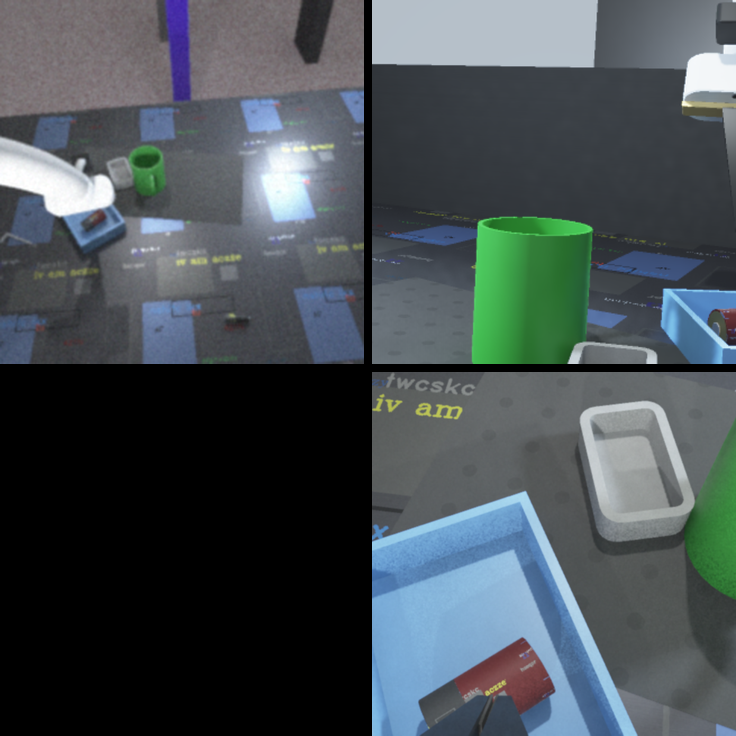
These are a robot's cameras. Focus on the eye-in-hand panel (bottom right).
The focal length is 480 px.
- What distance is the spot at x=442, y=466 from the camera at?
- 332 mm or so.
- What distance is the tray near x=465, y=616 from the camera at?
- 277 mm or so.
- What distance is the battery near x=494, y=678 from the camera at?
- 228 mm or so.
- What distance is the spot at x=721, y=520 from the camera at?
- 250 mm or so.
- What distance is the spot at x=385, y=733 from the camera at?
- 233 mm or so.
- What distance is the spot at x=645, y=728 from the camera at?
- 253 mm or so.
